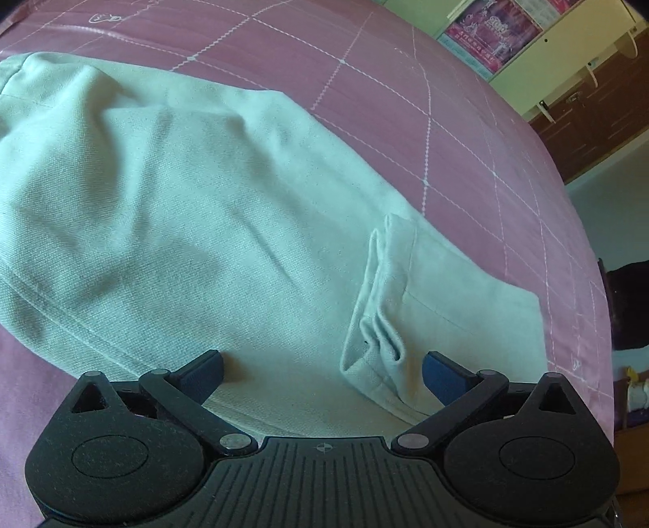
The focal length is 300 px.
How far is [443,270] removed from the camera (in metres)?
0.263

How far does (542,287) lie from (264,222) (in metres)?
0.441

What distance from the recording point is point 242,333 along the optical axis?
0.165 m

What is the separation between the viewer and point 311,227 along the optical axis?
214mm

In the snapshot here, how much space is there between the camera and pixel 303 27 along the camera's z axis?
0.351 meters

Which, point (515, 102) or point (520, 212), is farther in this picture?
point (515, 102)

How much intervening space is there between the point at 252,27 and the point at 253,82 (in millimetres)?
147

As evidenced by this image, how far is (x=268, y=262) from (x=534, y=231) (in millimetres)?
496

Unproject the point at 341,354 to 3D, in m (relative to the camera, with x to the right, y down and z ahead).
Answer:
(0.010, 0.045, 0.189)

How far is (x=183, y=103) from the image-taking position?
0.666ft

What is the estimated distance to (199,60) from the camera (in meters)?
0.245

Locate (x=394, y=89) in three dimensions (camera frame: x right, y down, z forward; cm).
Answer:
(10.4, -29.0, 38.4)

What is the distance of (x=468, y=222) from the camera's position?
1.135 feet

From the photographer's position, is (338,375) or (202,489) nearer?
(202,489)

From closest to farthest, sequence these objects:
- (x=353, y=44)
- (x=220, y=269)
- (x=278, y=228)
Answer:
1. (x=220, y=269)
2. (x=278, y=228)
3. (x=353, y=44)

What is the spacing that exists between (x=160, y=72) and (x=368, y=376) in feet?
1.009

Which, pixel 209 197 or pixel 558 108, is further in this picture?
pixel 558 108

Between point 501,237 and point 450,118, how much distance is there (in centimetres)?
23.1

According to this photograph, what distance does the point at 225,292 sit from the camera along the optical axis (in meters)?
0.168

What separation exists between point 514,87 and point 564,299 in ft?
5.327

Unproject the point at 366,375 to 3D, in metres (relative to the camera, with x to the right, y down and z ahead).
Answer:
(0.026, 0.061, 0.192)

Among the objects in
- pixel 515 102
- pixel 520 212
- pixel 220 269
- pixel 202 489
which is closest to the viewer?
pixel 202 489

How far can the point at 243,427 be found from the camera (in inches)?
5.80
